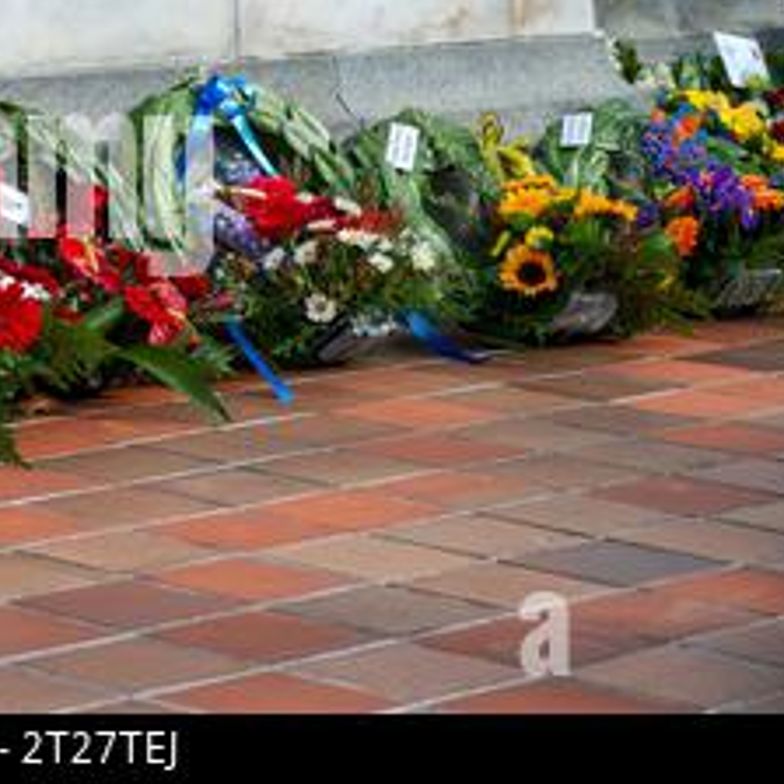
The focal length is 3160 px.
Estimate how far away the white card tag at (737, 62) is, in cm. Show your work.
Edges: (724, 32), (744, 87)
Physical size ≈ 19.1 cm
Size in pixels = √((744 - 724)² + (87 - 32)²) = 59 px
Depth = focal length · physical size / size in pixels = 3160 · 19.1 / 59 = 1023.0 cm
